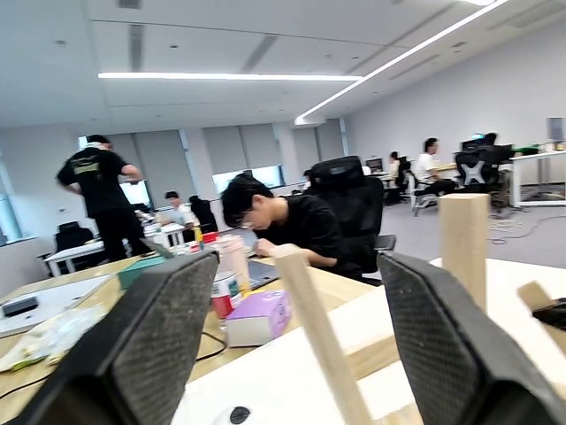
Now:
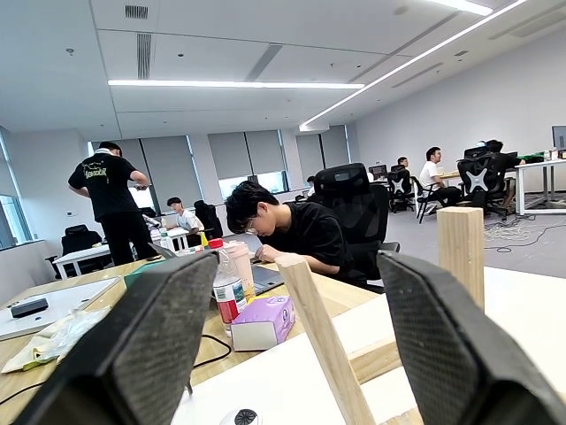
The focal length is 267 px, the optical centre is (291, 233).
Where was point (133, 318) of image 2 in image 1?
on the gripper
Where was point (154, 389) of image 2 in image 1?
on the gripper
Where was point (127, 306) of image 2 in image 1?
on the gripper
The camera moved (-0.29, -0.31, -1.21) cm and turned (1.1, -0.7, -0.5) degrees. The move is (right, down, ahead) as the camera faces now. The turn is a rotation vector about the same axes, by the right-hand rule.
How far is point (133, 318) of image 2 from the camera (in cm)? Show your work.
Same point in image 1: it moves with the camera, so can't triangulate
Estimated depth ≈ 5.6 cm
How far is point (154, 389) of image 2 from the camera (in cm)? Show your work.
Same point in image 1: it moves with the camera, so can't triangulate
Estimated depth ≈ 5.9 cm
